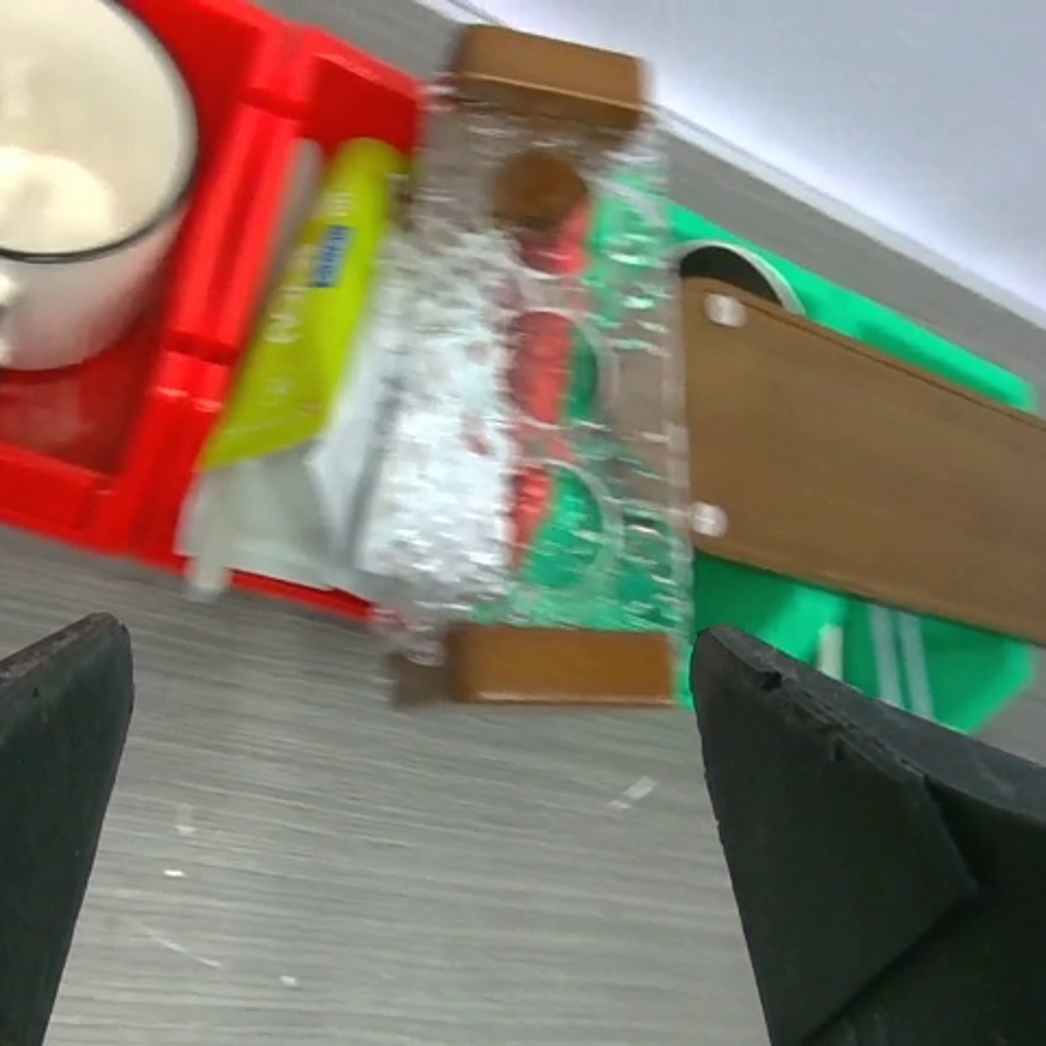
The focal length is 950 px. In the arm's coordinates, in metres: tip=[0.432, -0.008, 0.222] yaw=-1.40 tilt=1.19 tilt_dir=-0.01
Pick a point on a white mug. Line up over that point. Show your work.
White mug: pixel (18, 103)
Where the gripper would land: (180, 727)
Gap right in the picture ≈ -0.073 m
Gap up in the picture ≈ 0.174 m
Picture right, in the arm's axes = (cos(yaw), sin(yaw)) = (cos(-1.40), sin(-1.40)) = (0.170, -0.985)
Picture up, in the arm's axes = (-sin(yaw), cos(yaw)) = (0.985, 0.170)
Move = gap right * picture right + gap up * picture up = -0.073 * (0.170, -0.985) + 0.174 * (0.985, 0.170) = (0.159, 0.101) m
Goal = tip + move = (0.432, -0.008) + (0.159, 0.101) = (0.591, 0.093) m
Distance to move = sqrt(0.159^2 + 0.101^2) = 0.188 m
Already lined up (within 0.02 m)? 0.188 >= 0.02, so no
